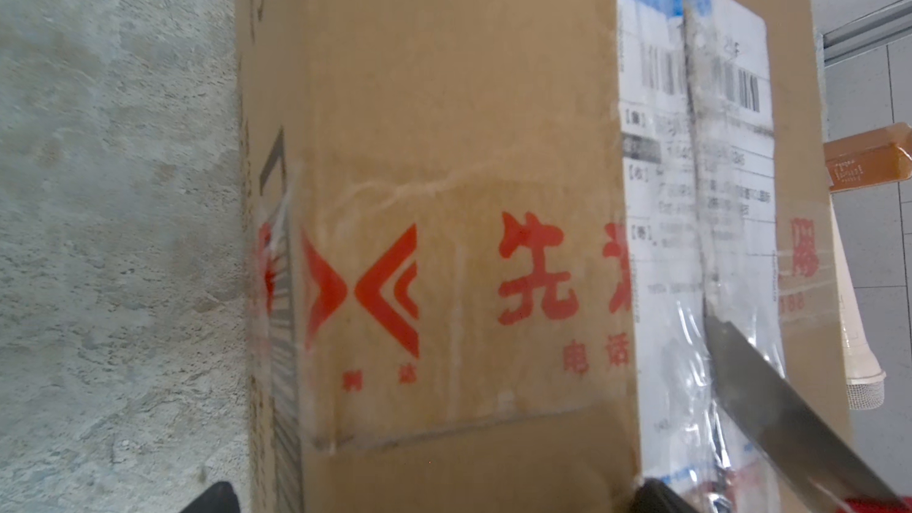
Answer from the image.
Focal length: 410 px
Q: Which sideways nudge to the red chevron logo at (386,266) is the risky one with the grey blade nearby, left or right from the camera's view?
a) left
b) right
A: b
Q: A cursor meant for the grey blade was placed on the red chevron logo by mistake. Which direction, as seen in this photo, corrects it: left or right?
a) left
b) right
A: b
